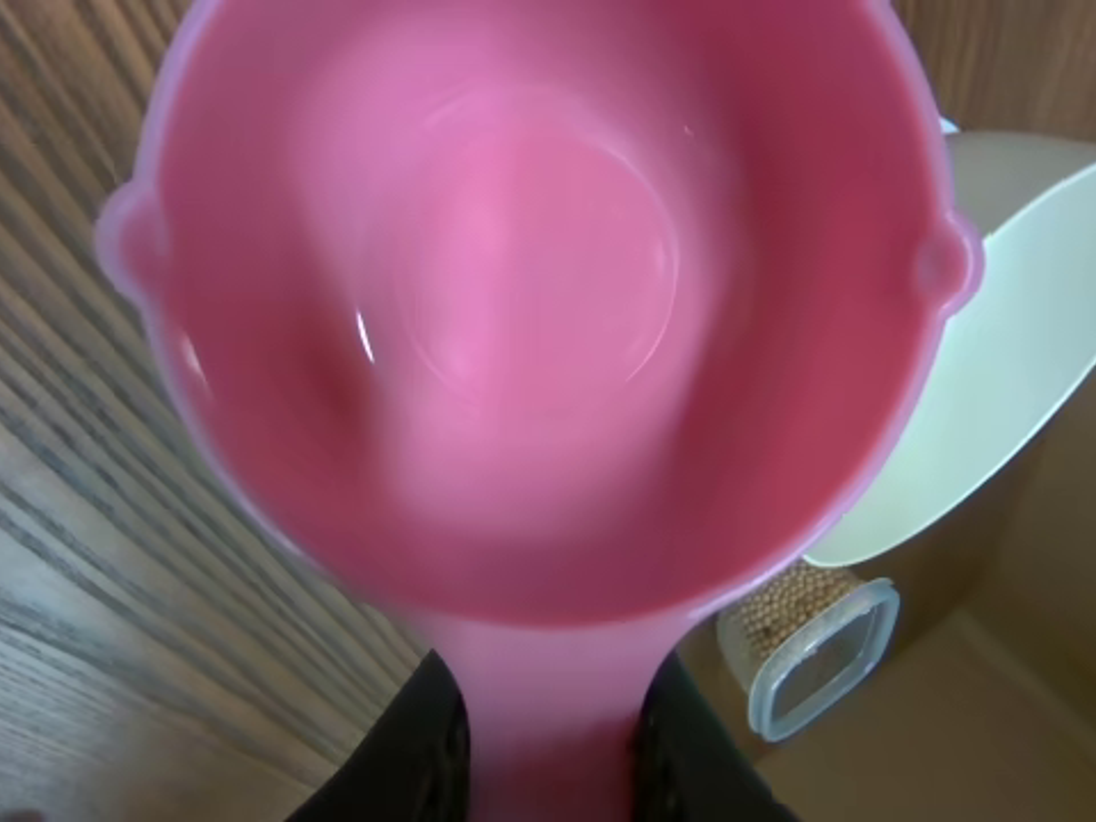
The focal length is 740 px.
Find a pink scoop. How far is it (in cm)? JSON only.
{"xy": [533, 297], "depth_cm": 9.6}
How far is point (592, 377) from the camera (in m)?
0.099
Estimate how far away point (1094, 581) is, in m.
0.741
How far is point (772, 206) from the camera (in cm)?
8.8
